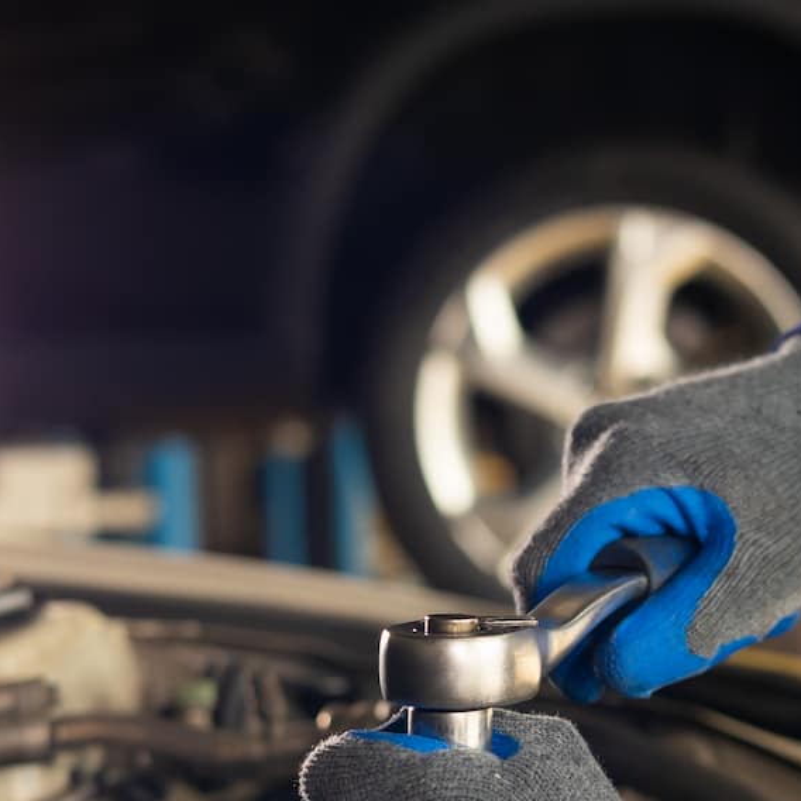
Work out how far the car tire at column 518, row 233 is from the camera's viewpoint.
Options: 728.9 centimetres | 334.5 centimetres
334.5 centimetres

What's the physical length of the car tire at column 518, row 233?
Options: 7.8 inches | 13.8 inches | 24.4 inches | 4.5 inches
24.4 inches

